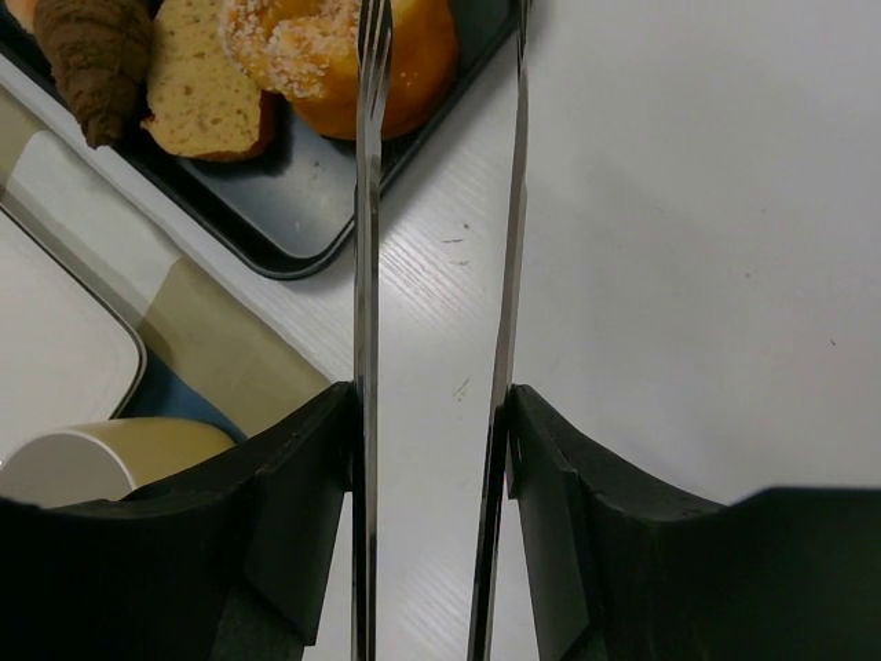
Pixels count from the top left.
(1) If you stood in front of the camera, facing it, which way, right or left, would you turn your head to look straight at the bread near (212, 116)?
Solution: right
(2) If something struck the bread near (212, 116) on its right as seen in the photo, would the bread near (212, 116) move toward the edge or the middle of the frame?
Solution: the edge
